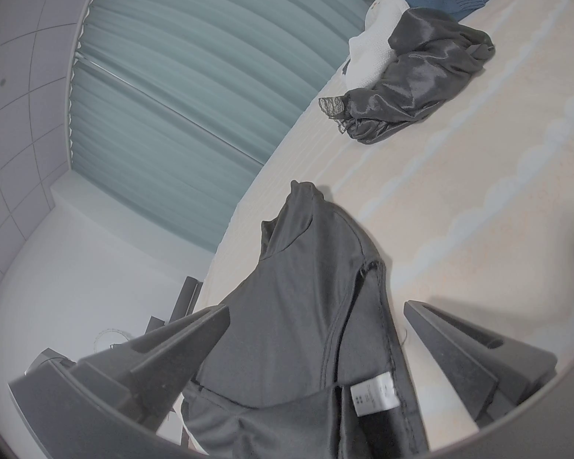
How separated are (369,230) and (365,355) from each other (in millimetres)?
100

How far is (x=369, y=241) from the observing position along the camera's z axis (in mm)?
147

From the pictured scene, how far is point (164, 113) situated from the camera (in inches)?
52.95

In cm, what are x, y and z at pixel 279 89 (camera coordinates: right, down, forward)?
(-8.0, -100.6, 117.3)

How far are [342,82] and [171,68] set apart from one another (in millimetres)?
1440

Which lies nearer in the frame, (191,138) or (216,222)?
(191,138)

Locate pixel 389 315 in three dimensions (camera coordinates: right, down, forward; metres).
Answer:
(0.064, 0.057, 0.107)

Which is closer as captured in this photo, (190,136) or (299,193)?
(299,193)

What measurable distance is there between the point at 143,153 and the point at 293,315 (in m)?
2.223

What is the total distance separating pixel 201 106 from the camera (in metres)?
1.297

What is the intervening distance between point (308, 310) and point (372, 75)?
0.290m

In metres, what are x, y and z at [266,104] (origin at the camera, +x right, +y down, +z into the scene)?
(-0.178, -0.926, 1.261)

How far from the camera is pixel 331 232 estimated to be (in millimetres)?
194

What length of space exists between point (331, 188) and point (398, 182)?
116 mm

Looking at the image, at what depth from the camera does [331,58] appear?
985 mm

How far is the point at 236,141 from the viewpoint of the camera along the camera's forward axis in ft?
4.900

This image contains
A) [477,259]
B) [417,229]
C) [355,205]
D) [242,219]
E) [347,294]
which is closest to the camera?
[477,259]

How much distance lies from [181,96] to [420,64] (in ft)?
5.737

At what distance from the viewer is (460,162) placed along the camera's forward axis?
99 millimetres

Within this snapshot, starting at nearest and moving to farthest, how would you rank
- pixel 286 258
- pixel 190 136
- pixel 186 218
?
pixel 286 258 → pixel 190 136 → pixel 186 218

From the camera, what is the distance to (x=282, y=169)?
2.139 ft

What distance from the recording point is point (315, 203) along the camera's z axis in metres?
0.229

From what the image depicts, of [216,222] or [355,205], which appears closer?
[355,205]
